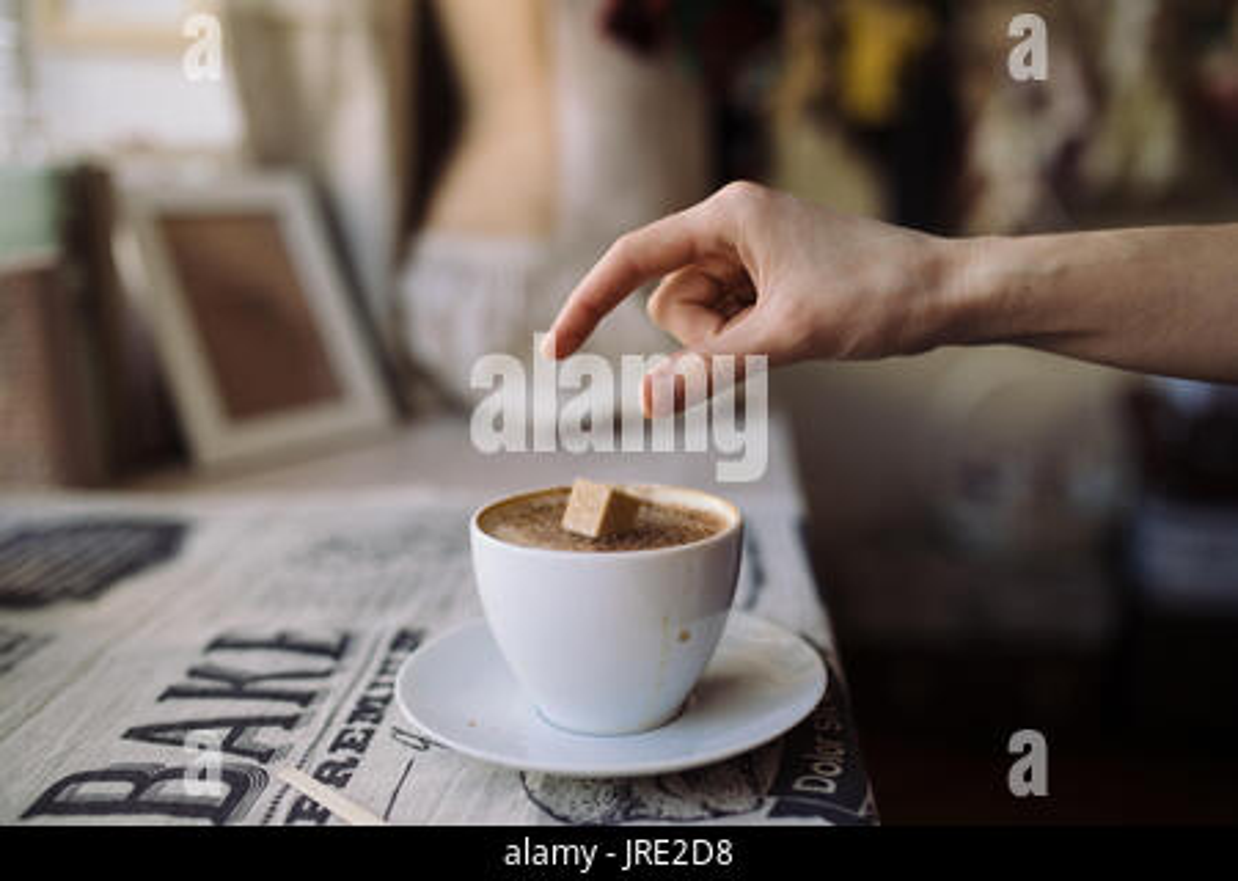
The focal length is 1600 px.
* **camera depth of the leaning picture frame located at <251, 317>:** 1024 millimeters.
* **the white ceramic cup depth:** 533 millimeters.
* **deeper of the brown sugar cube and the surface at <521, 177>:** The surface at <521, 177>.
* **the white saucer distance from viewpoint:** 538 millimeters.
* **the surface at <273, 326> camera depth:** 1040 millimeters.
